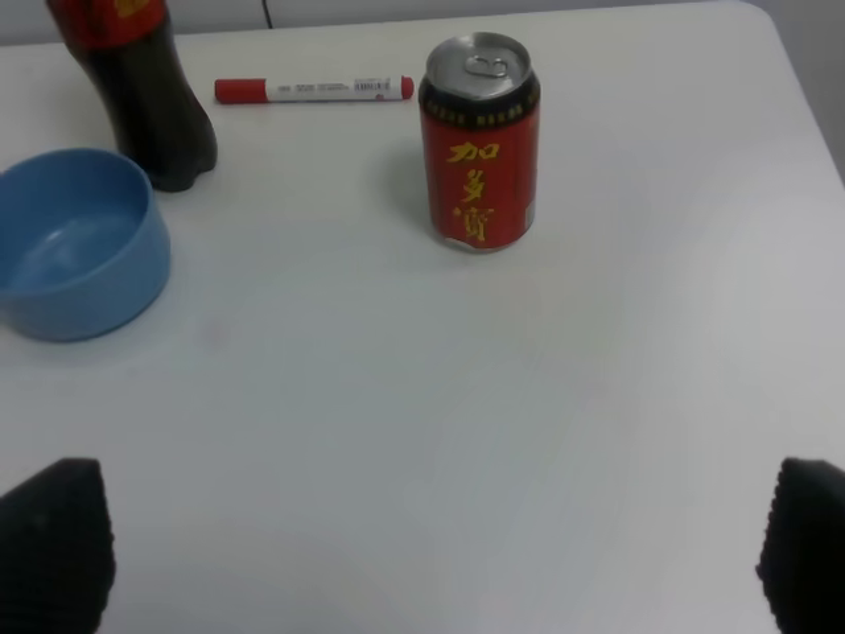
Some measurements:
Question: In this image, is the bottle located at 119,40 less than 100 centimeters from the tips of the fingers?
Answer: yep

